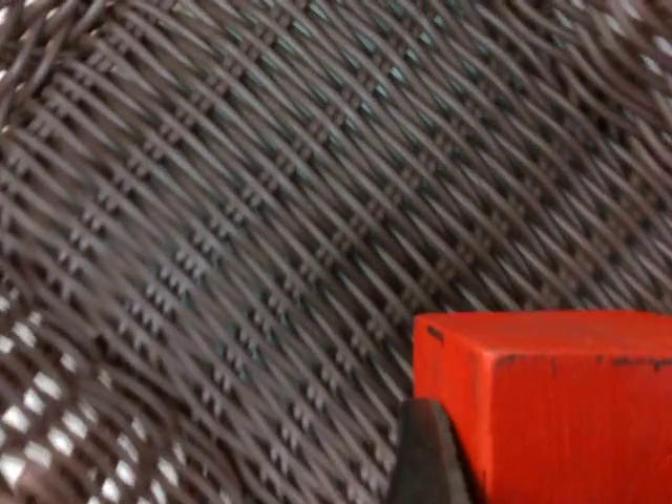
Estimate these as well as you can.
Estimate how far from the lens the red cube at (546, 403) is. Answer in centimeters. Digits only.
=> 9.5
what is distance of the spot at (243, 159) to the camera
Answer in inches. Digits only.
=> 6.2
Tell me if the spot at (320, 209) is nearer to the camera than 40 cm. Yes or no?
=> Yes
